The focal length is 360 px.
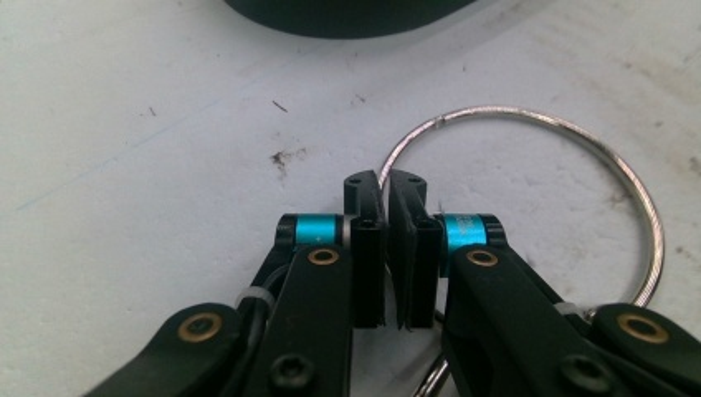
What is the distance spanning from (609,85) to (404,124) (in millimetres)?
86

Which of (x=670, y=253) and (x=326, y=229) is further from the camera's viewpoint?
(x=670, y=253)

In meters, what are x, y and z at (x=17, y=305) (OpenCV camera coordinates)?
(-0.099, 0.032, 0.106)

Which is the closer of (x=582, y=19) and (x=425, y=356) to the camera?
(x=425, y=356)

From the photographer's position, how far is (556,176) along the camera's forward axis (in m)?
0.12

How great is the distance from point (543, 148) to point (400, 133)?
0.169 feet

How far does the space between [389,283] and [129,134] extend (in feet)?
0.38

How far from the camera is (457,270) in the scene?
0.228 feet

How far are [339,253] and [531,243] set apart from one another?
0.07 m

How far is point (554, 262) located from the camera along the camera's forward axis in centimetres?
10.8

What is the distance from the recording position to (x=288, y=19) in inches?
6.16

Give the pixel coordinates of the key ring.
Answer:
[531,124]

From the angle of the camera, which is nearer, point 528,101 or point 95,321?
point 95,321

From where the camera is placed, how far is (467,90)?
144mm

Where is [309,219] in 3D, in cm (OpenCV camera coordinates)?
(-1.0, 0.5, 8.5)

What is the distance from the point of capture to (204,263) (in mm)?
111

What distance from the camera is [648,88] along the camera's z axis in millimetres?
142

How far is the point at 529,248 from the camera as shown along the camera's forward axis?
11.1cm
